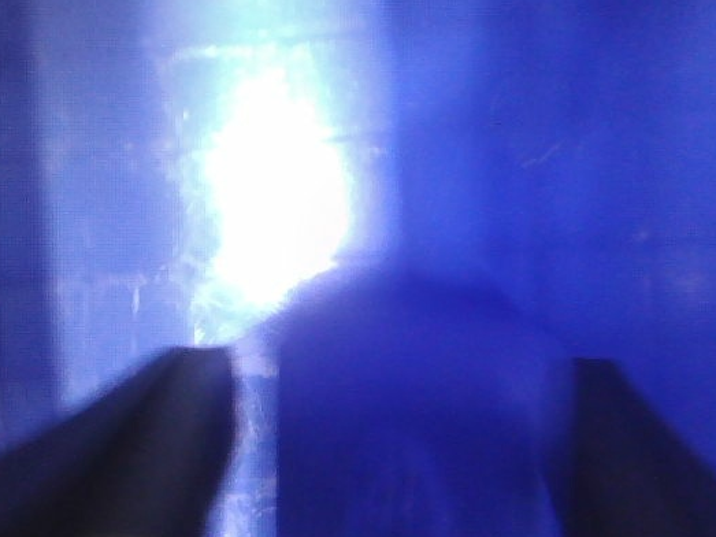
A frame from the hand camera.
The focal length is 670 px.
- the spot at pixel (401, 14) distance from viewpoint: 5.6 in
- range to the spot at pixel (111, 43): 6.1 in
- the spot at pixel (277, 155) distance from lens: 5.8 in
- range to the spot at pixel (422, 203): 5.7 in
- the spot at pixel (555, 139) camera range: 5.5 in
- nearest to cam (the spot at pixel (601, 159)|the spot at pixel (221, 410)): The spot at pixel (221, 410)
